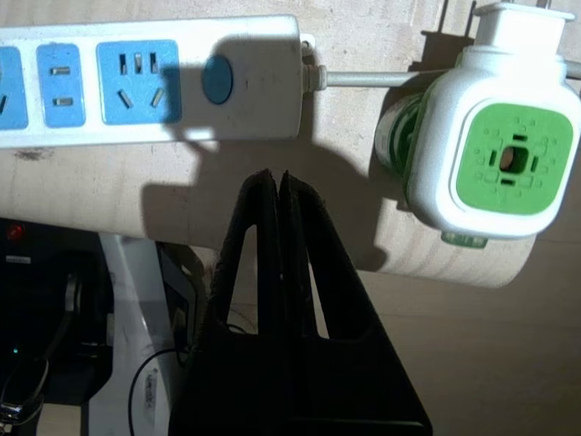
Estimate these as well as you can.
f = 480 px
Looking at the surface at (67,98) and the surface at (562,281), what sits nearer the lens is the surface at (67,98).
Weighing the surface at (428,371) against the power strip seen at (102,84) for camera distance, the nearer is the power strip seen at (102,84).
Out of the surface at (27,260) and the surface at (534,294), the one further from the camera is the surface at (534,294).
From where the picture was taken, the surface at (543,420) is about 122.2 cm away.
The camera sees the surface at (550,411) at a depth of 121.6 cm.
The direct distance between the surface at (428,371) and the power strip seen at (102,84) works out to 112.4 cm.
